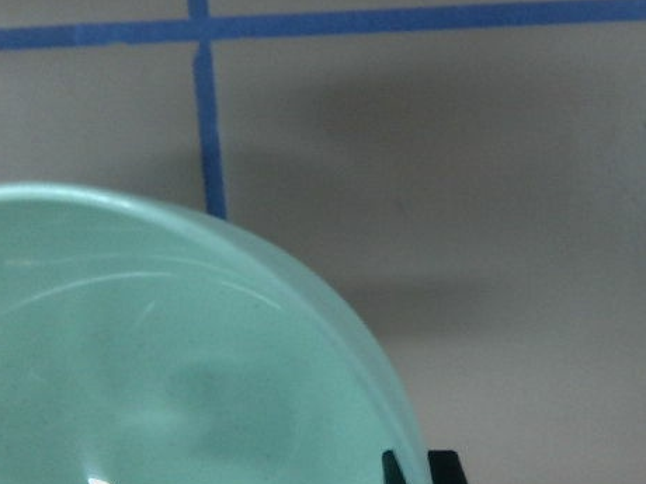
Q: Which one is more in the foreground, the green bowl at x=131, y=397 or pixel x=385, y=289?
A: the green bowl at x=131, y=397
Q: What's the depth of pixel x=643, y=46 in this frame? (Unit: centimetres) Roughly is fine.
A: 28 cm
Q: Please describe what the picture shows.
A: The picture shows a close, partial view of a pale green bowl above a light grey surface marked with blue lines, with dark gripper tips at the bottom edge.
Q: Need depth of pixel x=561, y=477 from the camera. (Unit: centimetres) Roughly is fine.
A: 31 cm
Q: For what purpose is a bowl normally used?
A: A bowl is normally used to hold or serve food.
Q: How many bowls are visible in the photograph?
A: One bowl
Q: If I'm looking through this camera, how far away is pixel x=35, y=195? (Unit: centimetres) Roughly is fine.
A: 15 cm
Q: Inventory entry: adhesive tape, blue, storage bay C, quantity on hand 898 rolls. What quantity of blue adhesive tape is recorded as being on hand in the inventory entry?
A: 898 rolls
